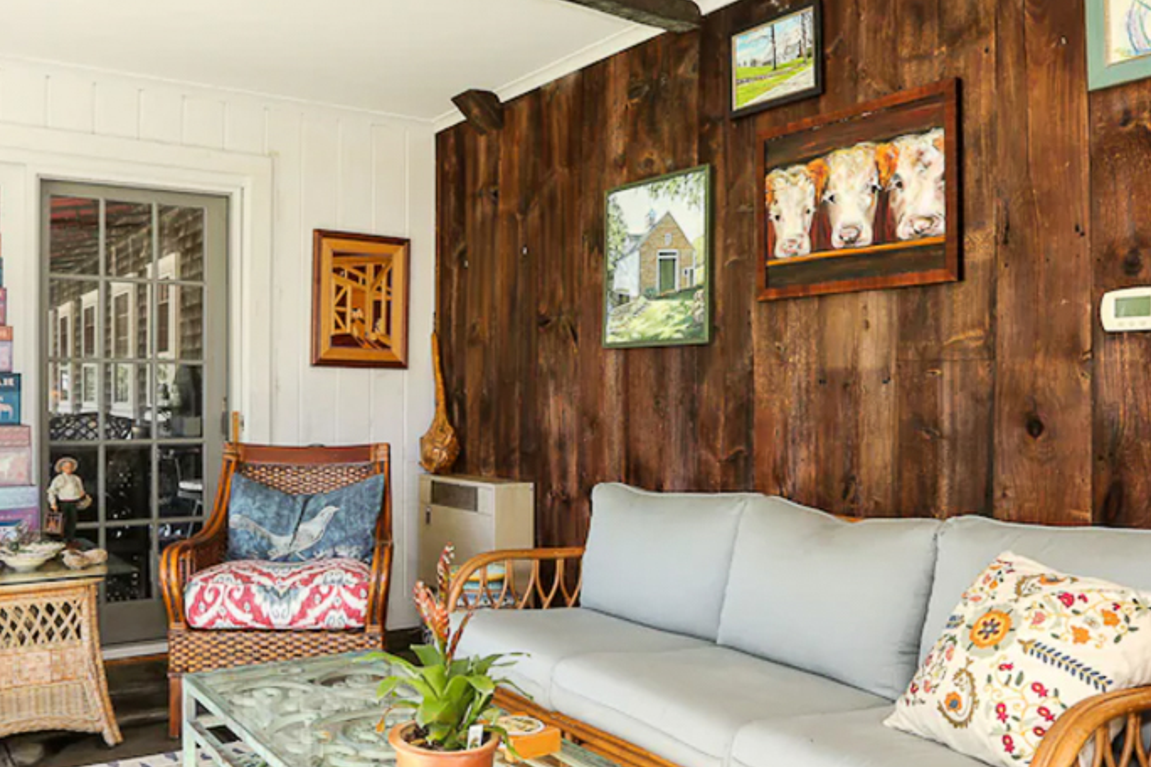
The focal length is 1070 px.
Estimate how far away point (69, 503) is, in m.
4.332
